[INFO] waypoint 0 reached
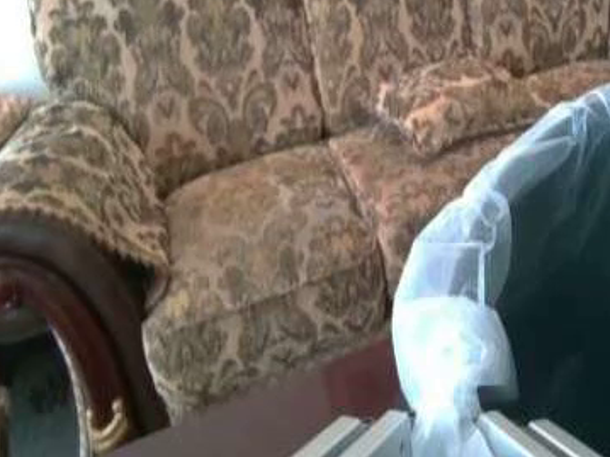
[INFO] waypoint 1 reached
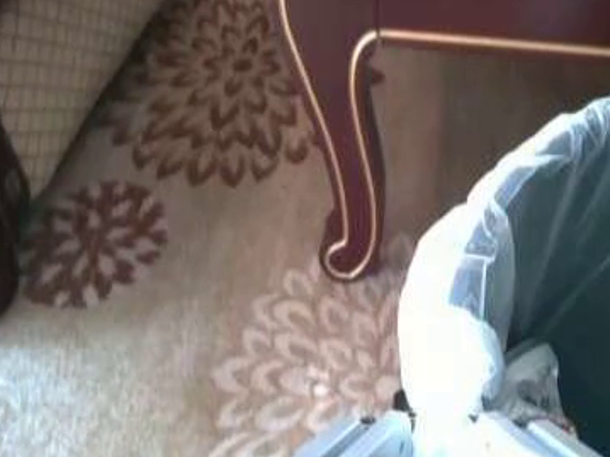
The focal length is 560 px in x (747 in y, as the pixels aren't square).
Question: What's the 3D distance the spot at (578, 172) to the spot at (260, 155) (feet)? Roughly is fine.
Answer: Taking depth into account, the spot at (578, 172) and the spot at (260, 155) are 3 feet apart.

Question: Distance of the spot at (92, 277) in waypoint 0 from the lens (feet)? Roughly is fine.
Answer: The camera sees the spot at (92, 277) in waypoint 0 at a depth of 4 feet.

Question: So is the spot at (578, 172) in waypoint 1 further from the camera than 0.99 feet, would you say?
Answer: no

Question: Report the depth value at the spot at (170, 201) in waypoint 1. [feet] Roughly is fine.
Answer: The distance from the camera to the spot at (170, 201) in waypoint 1 is 3 feet.

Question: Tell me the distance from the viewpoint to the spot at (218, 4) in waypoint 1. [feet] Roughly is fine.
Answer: The camera sees the spot at (218, 4) in waypoint 1 at a depth of 4 feet.

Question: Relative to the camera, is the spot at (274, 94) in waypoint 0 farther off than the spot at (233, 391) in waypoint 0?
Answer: yes

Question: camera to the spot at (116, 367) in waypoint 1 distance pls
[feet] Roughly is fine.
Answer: The camera sees the spot at (116, 367) in waypoint 1 at a depth of 3 feet.

